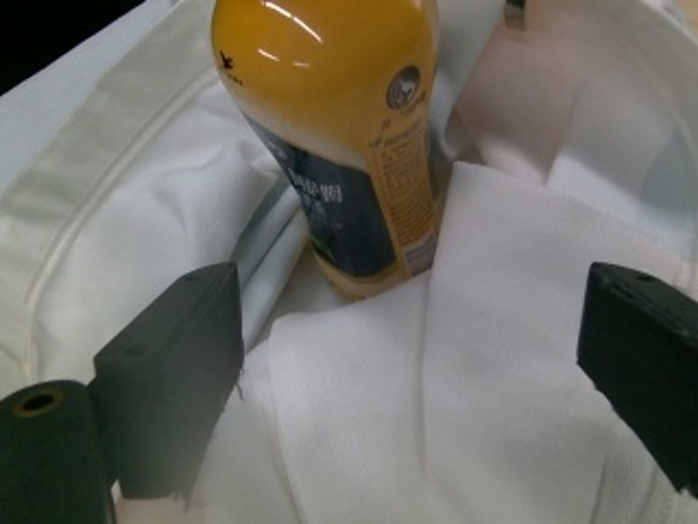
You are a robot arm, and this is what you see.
The spot at (343, 356) — depth? Answer: about 152 millimeters
What's farther from the viewpoint: the spot at (337, 487) or the spot at (581, 341)? Answer: the spot at (337, 487)
What's the 3D distance the spot at (535, 354) to the spot at (337, 487)? Answer: about 69 millimeters
